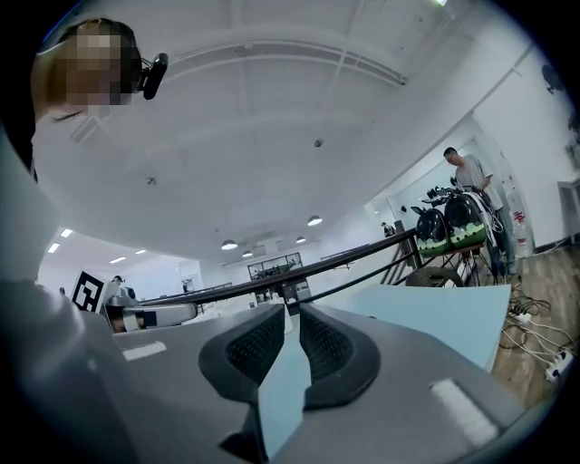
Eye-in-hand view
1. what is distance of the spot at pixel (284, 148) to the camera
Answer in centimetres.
About 284 cm.
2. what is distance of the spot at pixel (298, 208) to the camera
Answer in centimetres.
About 580 cm.
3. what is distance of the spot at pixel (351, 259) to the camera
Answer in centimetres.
About 101 cm.
